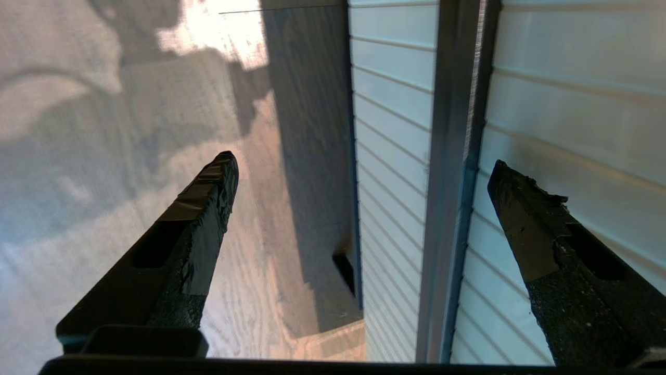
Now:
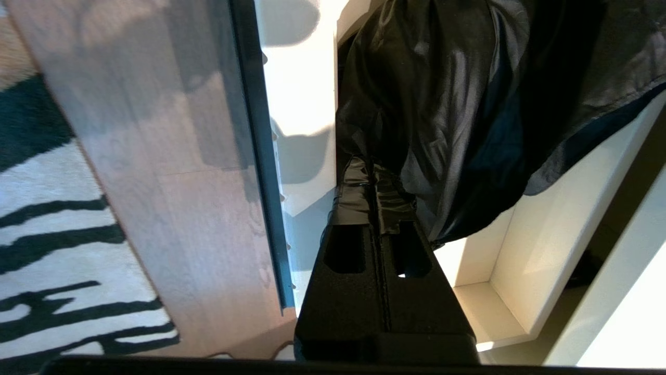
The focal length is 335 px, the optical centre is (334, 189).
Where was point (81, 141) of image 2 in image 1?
out of view
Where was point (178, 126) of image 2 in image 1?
[75, 259]
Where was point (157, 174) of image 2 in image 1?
[54, 321]
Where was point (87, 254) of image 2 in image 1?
out of view
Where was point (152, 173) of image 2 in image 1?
[44, 321]
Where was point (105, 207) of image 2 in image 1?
out of view
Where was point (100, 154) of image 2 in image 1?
out of view
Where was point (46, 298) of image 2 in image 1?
out of view
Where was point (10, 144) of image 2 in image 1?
out of view
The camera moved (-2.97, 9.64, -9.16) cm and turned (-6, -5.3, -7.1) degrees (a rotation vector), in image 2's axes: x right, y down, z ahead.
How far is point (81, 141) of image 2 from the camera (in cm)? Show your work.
Match in image 1: out of view, so can't triangulate
Estimated depth ≈ 47.0 cm
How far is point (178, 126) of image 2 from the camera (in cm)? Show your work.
Match in image 1: (75, 259)
Lens distortion: small
Corrected for the turn = (75, 259) rotated by (6, 5.3, 7.1) degrees = (120, 192)
Shift in y = 192 - 126 = 66 px
Pixels from centre = 192 - 189 = 3 px
Depth = (focal length · move down - pixels from centre · move ahead) / shift = (335 · 9.64 - 3 · (-9.16)) / 66 = (3229.4 - (-27.48)) / 66 = 3256.88 / 66 = 49.3 cm
